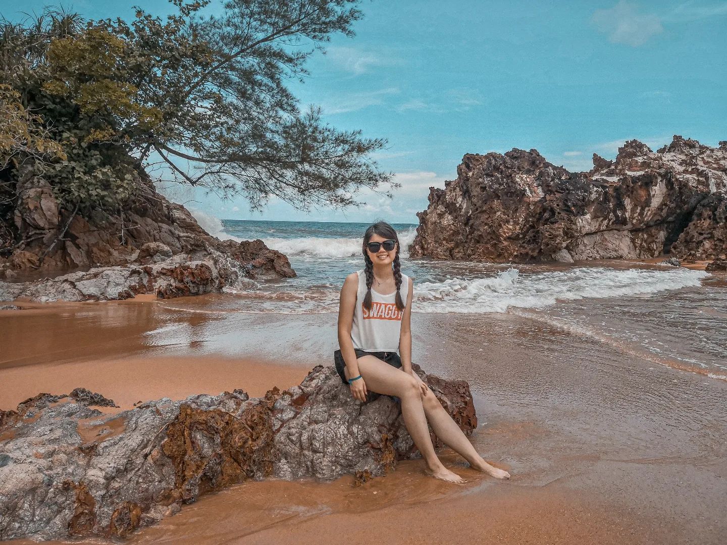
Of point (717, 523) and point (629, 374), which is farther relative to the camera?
point (629, 374)

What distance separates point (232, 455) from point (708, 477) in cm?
252

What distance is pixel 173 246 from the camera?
41.0 feet

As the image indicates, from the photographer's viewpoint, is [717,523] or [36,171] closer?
[717,523]

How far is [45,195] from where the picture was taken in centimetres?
1012

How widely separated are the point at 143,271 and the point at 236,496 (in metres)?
7.29

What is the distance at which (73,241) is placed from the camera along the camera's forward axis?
1077 centimetres

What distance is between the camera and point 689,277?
1154 centimetres

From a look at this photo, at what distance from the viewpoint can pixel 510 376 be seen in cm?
423

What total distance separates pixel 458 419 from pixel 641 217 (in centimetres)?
1737

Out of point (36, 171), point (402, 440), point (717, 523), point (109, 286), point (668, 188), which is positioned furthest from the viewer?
point (668, 188)

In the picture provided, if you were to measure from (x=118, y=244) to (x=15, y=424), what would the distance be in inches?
371

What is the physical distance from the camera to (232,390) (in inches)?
142

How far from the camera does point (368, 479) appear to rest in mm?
2467

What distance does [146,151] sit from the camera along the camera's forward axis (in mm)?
11609

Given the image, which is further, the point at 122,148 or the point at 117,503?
the point at 122,148

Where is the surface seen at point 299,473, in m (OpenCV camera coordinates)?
(-0.35, 1.09, 2.52)

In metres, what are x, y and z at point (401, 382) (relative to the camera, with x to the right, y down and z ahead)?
(0.21, 0.62, 2.63)

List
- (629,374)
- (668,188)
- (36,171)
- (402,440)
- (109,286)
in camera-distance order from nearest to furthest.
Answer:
1. (402,440)
2. (629,374)
3. (109,286)
4. (36,171)
5. (668,188)

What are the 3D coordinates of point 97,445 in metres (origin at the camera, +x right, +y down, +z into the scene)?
(-1.38, 0.90, 2.39)

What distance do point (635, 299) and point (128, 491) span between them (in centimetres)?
870

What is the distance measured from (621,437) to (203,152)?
37.2 ft

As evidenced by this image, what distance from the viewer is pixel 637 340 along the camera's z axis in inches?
215
